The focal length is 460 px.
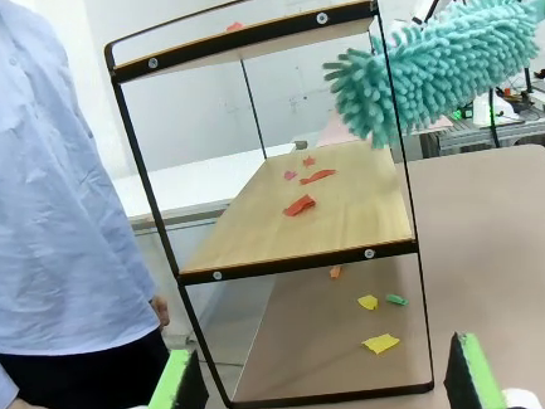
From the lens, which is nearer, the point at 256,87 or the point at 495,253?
the point at 495,253

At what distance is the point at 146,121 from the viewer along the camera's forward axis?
2275mm

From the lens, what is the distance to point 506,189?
791 mm

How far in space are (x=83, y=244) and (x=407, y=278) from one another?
44.2 centimetres

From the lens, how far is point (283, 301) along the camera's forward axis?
0.62m

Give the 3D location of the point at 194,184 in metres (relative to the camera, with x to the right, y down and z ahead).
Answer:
(-0.252, -0.065, 1.457)

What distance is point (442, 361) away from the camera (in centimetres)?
42.1

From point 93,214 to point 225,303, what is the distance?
1.94m

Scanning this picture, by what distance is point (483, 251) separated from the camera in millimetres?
605

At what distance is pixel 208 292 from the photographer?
8.170 feet

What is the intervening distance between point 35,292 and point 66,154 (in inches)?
7.79

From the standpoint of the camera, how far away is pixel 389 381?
16.37 inches

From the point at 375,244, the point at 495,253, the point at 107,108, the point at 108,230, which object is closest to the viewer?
the point at 375,244

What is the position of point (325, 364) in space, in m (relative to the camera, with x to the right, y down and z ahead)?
(0.056, 0.173, 0.469)

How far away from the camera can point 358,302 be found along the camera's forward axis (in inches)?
22.51

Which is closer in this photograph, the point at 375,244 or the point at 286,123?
the point at 375,244

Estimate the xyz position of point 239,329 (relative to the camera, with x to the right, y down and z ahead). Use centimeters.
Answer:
(-16.8, 62.7, 223.7)

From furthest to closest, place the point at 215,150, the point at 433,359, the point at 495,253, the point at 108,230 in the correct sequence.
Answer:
the point at 215,150 > the point at 108,230 > the point at 495,253 > the point at 433,359

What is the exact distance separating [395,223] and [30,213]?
1.420 feet

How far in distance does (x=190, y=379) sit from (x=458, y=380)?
0.08 m

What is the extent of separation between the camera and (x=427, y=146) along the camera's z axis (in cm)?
199.6
